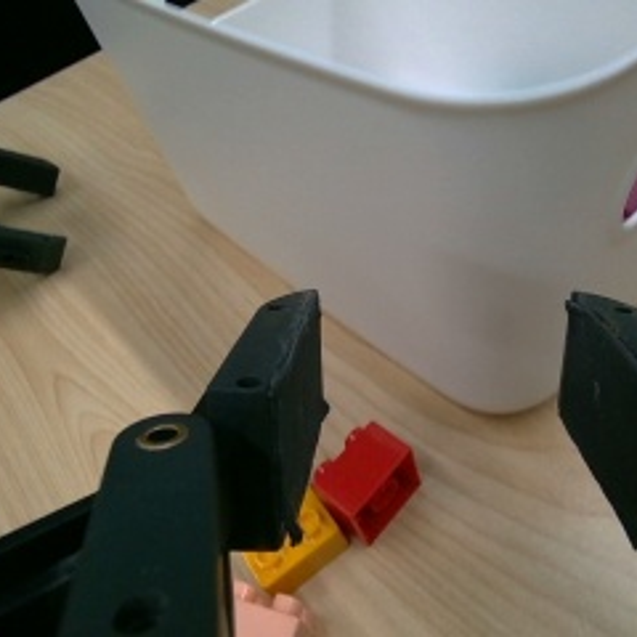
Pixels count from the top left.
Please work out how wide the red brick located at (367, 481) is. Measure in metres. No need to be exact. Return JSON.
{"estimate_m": 0.03}
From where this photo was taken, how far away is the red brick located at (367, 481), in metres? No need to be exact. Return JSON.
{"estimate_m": 0.19}
